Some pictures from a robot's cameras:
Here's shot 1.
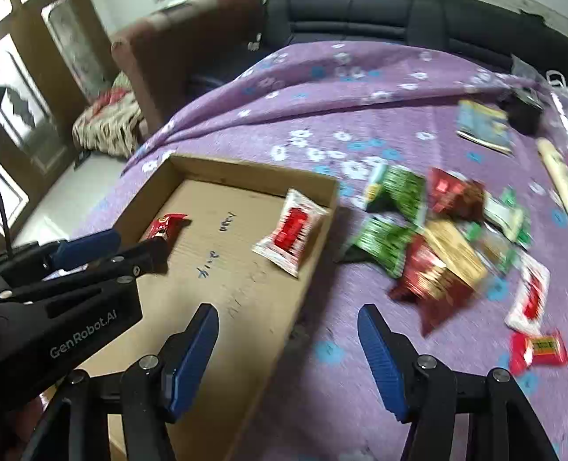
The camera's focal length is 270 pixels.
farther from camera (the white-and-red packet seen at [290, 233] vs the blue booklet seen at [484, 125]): The blue booklet
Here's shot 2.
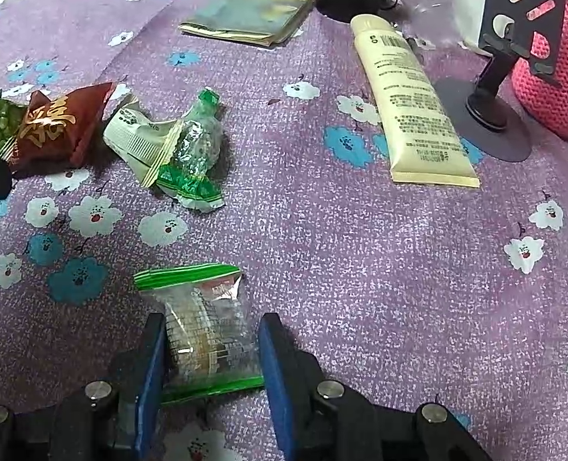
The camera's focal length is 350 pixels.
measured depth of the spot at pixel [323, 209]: 0.15 meters
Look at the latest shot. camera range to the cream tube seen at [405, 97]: 0.17 meters
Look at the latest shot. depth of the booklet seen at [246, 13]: 0.24 meters
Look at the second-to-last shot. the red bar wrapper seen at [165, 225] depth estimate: 0.25 meters
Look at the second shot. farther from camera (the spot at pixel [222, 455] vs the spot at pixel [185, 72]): The spot at pixel [185, 72]
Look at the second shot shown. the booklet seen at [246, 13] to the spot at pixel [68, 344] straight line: 0.26 meters
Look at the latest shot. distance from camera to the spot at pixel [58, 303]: 0.12 meters
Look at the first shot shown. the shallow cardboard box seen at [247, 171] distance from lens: 0.26 meters
